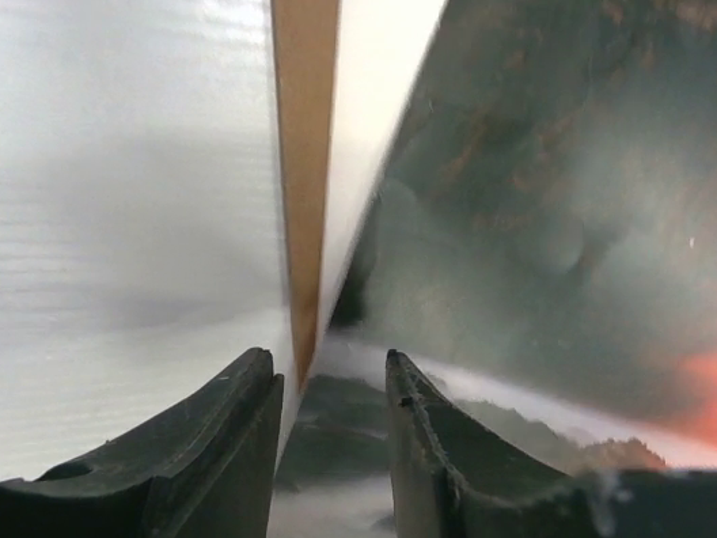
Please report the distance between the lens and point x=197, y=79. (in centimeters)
I'd estimate 13.5cm.
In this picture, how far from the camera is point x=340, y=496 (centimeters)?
Point x=340, y=496 sits about 19.2cm away.
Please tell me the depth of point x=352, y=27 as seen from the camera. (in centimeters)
It's roughly 14.2cm from the lens.
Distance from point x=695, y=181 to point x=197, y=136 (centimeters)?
They're about 14.2cm apart.
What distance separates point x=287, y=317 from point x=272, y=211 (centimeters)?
The distance is about 3.2cm.
